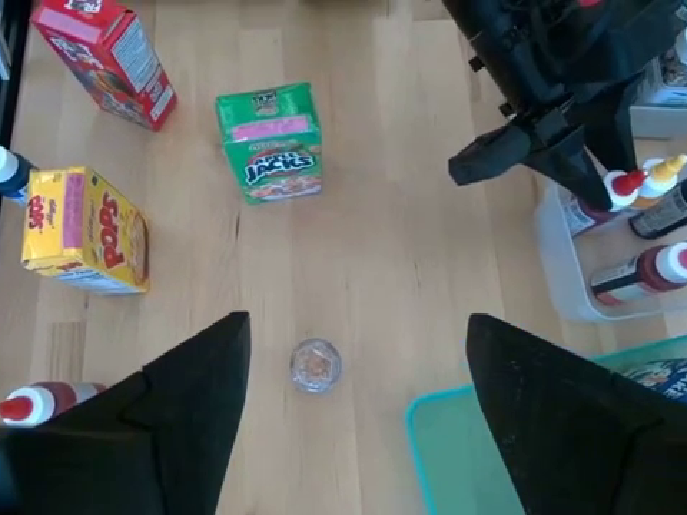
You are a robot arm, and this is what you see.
Input: If the gripper swept sideways toward the red cap at (15,408), which of its sides, left or right, would the gripper reach first, as seen from the camera?
Output: right
Input: Say someone nudges the blue-capped bottle at (2,166) straight toward the middle of the picture. Would it slide left or right?
Output: right
